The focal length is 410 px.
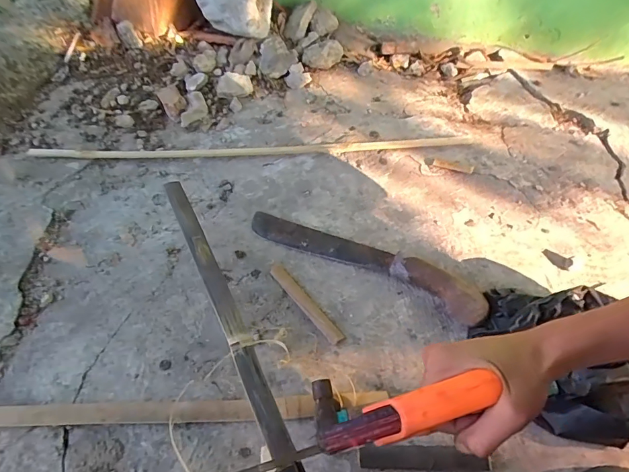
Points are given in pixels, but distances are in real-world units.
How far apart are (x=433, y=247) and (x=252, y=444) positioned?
15.79 inches

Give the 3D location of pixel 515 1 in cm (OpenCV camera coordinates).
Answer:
(46.4, -54.0, 94.2)

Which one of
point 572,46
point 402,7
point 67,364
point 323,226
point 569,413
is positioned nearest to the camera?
point 569,413

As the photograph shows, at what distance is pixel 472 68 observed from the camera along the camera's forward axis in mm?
1027

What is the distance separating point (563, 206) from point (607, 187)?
104 millimetres

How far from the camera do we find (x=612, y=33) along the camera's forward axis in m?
0.909

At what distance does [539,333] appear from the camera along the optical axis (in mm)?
348

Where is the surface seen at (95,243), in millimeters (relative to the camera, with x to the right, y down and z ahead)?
(-386, 14, 719)

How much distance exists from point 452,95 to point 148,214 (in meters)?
0.738

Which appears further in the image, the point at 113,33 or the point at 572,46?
the point at 113,33

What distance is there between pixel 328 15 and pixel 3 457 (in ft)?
3.700

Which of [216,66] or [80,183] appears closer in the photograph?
[80,183]

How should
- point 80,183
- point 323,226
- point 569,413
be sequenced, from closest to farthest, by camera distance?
point 569,413 → point 323,226 → point 80,183

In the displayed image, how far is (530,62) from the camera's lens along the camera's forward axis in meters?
0.987

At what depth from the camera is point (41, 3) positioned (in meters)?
1.152

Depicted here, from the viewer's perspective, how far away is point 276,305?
0.602 metres

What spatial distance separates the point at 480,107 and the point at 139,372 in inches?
33.94

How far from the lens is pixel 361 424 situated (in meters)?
0.322

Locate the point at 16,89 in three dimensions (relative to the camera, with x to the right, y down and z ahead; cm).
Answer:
(-73.0, -35.8, 99.9)

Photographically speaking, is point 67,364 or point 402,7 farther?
point 402,7

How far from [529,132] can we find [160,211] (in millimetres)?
760

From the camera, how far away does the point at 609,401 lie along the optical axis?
0.492 m

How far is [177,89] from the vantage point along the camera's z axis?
963 mm
